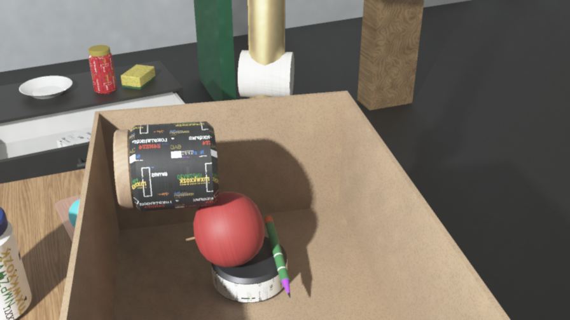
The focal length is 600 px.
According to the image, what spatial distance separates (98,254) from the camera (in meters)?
0.578

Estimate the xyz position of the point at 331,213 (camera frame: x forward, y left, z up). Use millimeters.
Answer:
(804, -62, -72)

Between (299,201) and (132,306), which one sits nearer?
(132,306)

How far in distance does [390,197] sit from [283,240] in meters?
0.192

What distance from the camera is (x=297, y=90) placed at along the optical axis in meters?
2.773

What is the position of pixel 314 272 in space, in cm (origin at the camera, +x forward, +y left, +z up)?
(70.1, -3.4, -13.1)

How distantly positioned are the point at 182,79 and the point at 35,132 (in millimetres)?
1312

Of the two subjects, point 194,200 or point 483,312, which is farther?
point 194,200

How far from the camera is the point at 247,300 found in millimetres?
651

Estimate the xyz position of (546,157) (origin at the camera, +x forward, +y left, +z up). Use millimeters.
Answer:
(2236, -969, 8)

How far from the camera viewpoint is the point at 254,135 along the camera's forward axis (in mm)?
742

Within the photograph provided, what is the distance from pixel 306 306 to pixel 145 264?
0.201 meters

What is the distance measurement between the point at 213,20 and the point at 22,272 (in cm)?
190.3

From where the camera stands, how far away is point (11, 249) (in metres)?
0.611

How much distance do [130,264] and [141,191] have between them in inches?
7.15

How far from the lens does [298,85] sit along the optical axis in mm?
2824

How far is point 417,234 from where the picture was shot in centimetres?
54.8

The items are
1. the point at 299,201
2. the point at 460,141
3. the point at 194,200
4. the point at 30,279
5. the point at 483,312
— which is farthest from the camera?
the point at 460,141

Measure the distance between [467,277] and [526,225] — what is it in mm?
1547

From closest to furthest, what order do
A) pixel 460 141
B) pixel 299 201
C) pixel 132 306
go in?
pixel 132 306
pixel 299 201
pixel 460 141

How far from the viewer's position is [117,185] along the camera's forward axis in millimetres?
563

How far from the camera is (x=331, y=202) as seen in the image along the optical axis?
81.6 cm
